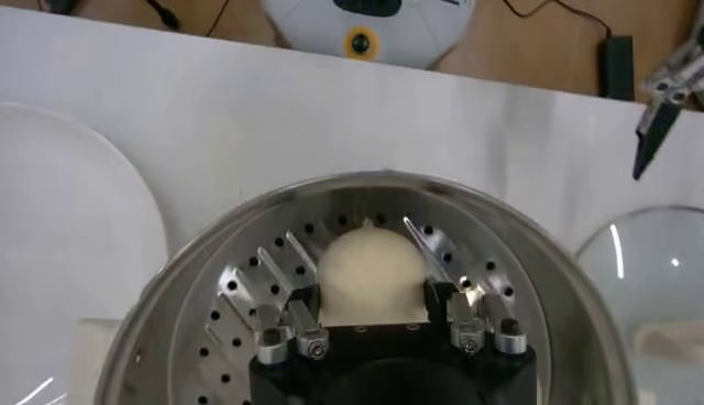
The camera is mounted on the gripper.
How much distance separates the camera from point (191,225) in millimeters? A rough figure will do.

Approximately 395 millimeters.

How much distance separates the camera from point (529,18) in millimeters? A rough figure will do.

Approximately 1143 millimeters.

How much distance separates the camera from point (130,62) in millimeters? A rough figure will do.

Approximately 372 millimeters.

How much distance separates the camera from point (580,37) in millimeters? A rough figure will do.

Approximately 1161 millimeters.

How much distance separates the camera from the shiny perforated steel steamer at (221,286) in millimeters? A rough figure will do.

Approximately 254 millimeters.

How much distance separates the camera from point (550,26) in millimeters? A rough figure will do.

Approximately 1150 millimeters.

